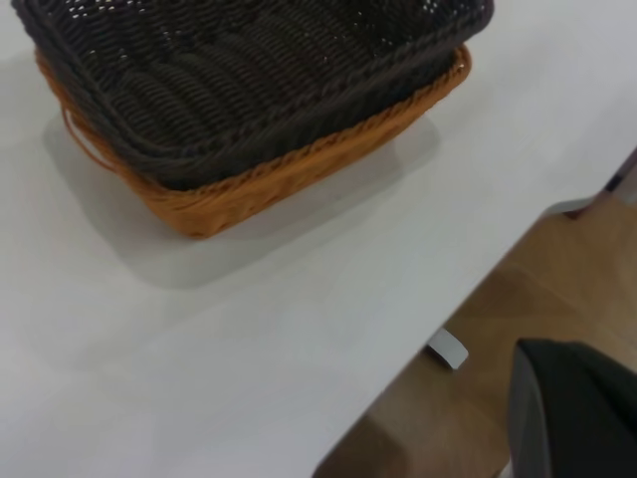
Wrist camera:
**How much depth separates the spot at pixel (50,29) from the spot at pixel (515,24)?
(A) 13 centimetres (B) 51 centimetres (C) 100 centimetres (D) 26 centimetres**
(D)

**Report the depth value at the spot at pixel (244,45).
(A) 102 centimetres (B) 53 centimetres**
(B)

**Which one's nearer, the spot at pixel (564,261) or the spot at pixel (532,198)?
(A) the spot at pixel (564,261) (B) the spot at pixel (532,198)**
(B)

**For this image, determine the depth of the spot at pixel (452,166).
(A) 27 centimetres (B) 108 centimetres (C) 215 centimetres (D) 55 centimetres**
(D)

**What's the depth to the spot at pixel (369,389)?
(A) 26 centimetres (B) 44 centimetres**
(B)

